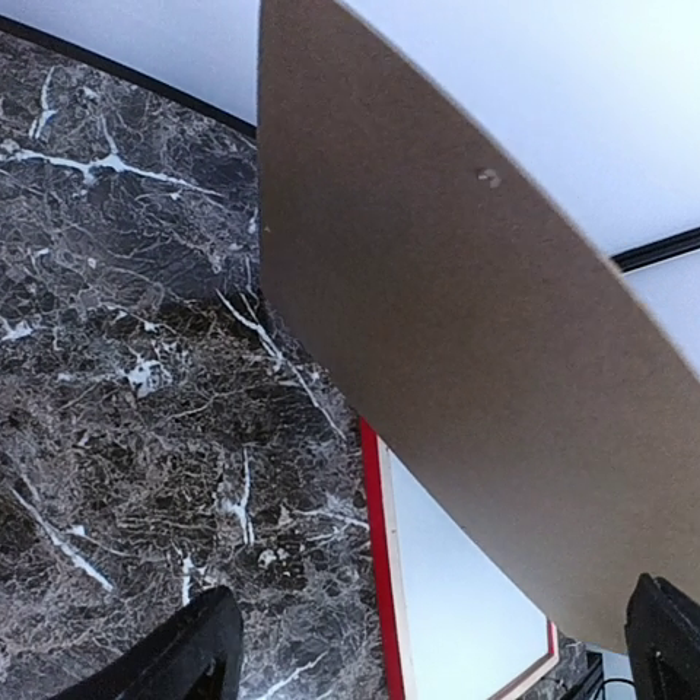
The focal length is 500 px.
- the brown backing board at (493, 349) approach depth from fingertips (centimetres): 11.3
- planar fingertip move to the brown backing board at (493, 349) (centimetres; positive means right and down): (2.3, -1.0)
